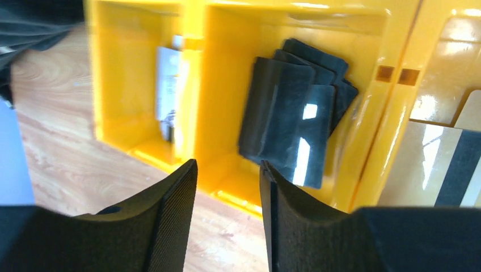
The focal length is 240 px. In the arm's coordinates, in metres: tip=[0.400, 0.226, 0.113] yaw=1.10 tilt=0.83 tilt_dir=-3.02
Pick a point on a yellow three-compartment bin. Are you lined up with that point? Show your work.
Yellow three-compartment bin: at (239, 21)
Spot straight below the gripper: (278, 141)
Gap right in the picture ≈ -0.021 m
Gap up in the picture ≈ 0.095 m
Picture right, in the arm's axes = (cos(yaw), sin(yaw)) = (cos(1.10), sin(1.10)) = (0.454, 0.891)
Picture up, in the arm's axes = (-sin(yaw), cos(yaw)) = (-0.891, 0.454)
Move = gap right × picture right + gap up × picture up = -0.021 × (0.454, 0.891) + 0.095 × (-0.891, 0.454) = (-0.094, 0.024) m
New position = tip + move = (0.400, 0.226) + (-0.094, 0.024) = (0.306, 0.250) m
Length of the move = √((-0.094)² + 0.024²) = 0.097 m
Lined up (within 0.02 m)? 0.097 ≥ 0.02, so no
